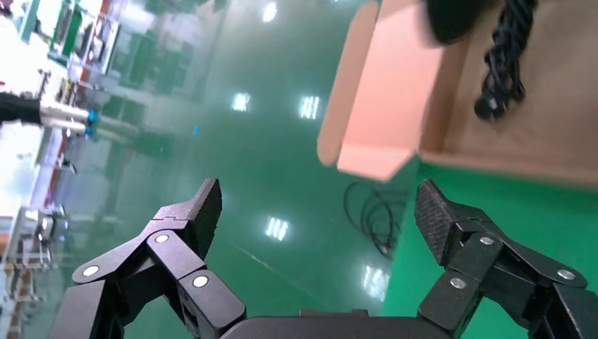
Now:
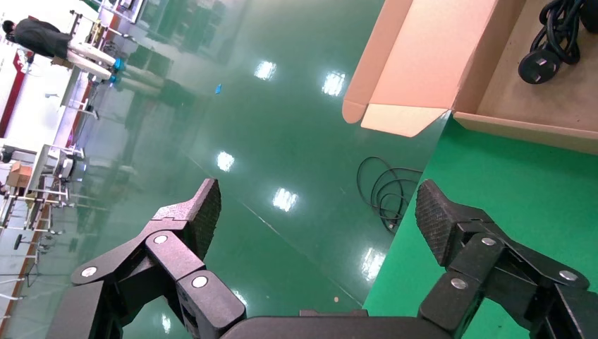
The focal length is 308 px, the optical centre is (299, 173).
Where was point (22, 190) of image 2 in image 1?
[0, 259]
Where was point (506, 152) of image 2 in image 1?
[476, 186]
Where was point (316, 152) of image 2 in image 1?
[300, 182]
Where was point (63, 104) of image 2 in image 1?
[37, 162]
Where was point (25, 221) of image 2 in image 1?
[5, 292]
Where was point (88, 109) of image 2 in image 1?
[65, 164]
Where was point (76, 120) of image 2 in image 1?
[53, 177]
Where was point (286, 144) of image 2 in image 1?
[270, 178]
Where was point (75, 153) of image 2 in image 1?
[54, 212]
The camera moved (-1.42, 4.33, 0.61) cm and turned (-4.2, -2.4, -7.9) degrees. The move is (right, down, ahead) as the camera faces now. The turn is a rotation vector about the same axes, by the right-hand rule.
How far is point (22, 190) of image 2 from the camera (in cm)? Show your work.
In image 1: (0, 259)
Lens distortion: small
Corrected for the turn = (0, 259) rotated by (4.2, 2.4, 7.9) degrees = (21, 194)
Shift in y = 194 - 190 = 4 px, too small to triangulate
Depth ≈ 464.8 cm
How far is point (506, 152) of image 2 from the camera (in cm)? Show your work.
In image 1: (476, 186)
Lens distortion: small
Corrected for the turn = (476, 186) rotated by (4.2, 2.4, 7.9) degrees = (491, 189)
Shift in y = 189 - 152 = 37 px
Pixels from centre = 189 - 173 = 16 px
Depth = (focal length × move down - pixels from centre × move ahead) / shift = (308 × 4.33 - 16 × 0.61) / 37 = (1333.64 - 9.76) / 37 = 1323.88 / 37 = 35.8 cm
